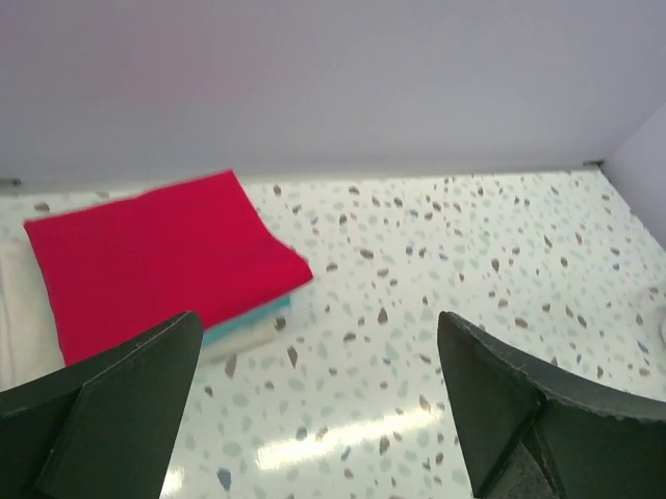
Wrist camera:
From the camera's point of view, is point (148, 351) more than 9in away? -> no
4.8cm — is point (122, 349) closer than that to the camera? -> no
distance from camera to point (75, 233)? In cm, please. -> 46.4cm from the camera.
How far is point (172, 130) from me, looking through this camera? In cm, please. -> 55.9cm, roughly.
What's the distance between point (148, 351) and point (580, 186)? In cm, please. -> About 92.6cm.
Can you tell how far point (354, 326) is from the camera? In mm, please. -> Depth: 538mm.
